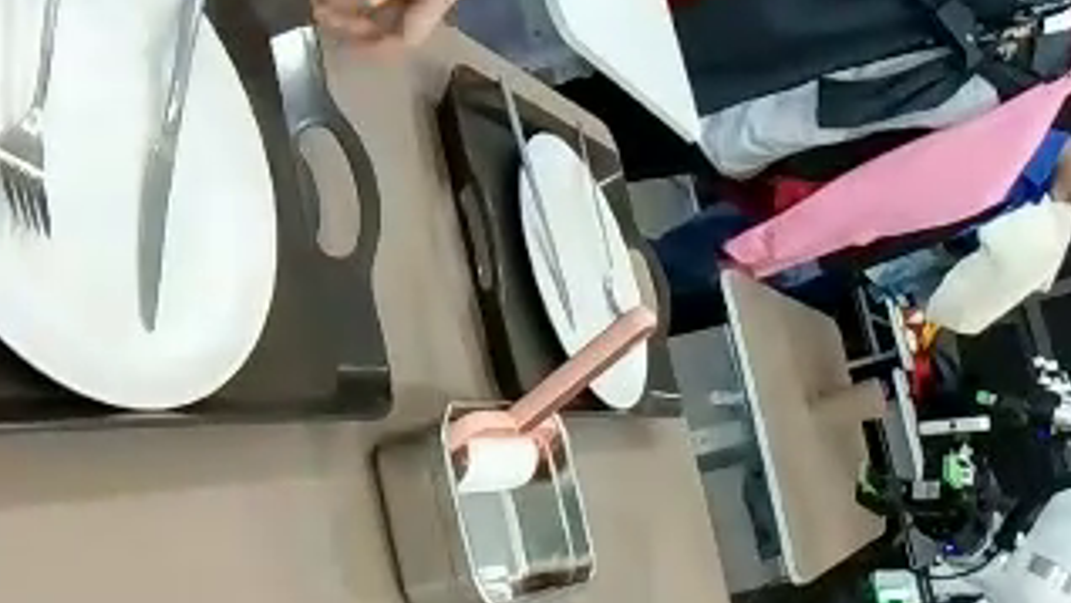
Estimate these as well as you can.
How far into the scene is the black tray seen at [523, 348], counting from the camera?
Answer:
37.3 in
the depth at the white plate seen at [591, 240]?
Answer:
44.8 in
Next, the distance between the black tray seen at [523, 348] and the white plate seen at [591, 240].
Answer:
8.8 in
